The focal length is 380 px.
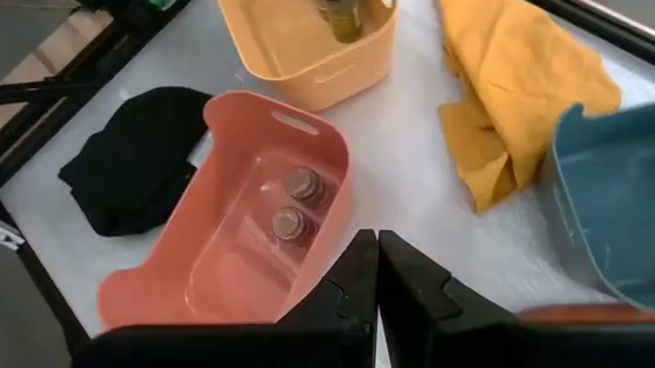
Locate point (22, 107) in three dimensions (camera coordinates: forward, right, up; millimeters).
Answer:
(653, -516, 130)

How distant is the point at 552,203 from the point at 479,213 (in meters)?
0.084

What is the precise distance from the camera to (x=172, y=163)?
54.0 centimetres

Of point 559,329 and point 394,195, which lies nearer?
point 559,329

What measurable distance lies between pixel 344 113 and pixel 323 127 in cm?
13.3

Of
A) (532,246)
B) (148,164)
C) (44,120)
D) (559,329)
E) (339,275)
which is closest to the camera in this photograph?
(559,329)

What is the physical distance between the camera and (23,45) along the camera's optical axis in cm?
71.8

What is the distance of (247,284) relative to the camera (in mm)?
470

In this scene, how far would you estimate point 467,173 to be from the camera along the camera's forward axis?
0.423 m

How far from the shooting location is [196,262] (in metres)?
0.492

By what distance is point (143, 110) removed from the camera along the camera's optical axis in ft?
1.890

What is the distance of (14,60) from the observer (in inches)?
28.01

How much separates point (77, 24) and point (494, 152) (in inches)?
29.30

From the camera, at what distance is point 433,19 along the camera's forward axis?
1.702 feet

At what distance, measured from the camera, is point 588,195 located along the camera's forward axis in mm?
399

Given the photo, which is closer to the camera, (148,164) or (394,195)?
(394,195)

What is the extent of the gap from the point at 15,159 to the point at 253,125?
44.8cm

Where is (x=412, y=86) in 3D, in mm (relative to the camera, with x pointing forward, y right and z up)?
(498, 114, 130)

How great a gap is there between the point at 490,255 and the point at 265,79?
31.7 centimetres

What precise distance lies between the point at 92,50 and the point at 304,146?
1.502ft

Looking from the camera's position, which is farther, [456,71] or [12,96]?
[12,96]

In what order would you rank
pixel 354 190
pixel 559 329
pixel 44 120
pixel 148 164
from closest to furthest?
1. pixel 559 329
2. pixel 354 190
3. pixel 148 164
4. pixel 44 120

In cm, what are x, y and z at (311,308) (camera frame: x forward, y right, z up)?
(6.3, -0.3, -2.1)
